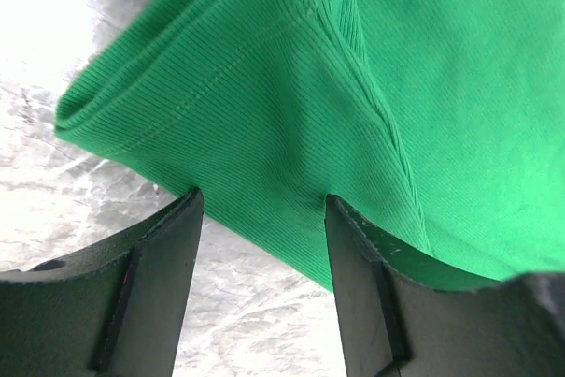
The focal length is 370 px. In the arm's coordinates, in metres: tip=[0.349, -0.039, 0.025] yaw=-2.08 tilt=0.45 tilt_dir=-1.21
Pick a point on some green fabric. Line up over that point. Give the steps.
Green fabric: at (388, 70)
Where the gripper would land: (258, 190)
Error right in the image ≈ 0.054 m
Error up in the image ≈ 0.047 m
Image right, in the arm's axes = (cos(yaw), sin(yaw)) = (cos(-2.08), sin(-2.08)) = (-0.487, -0.873)
Image up, in the arm's axes = (-sin(yaw), cos(yaw)) = (0.873, -0.487)
Move = error right × image right + error up × image up = 0.054 × (-0.487, -0.873) + 0.047 × (0.873, -0.487) = (0.015, -0.070) m
New position = tip + move = (0.349, -0.039) + (0.015, -0.070) = (0.364, -0.109) m
Length of the move = √(0.015² + (-0.070)²) = 0.072 m
Lined up before the move (within 0.02 m)? 0.072 ≥ 0.02, so no
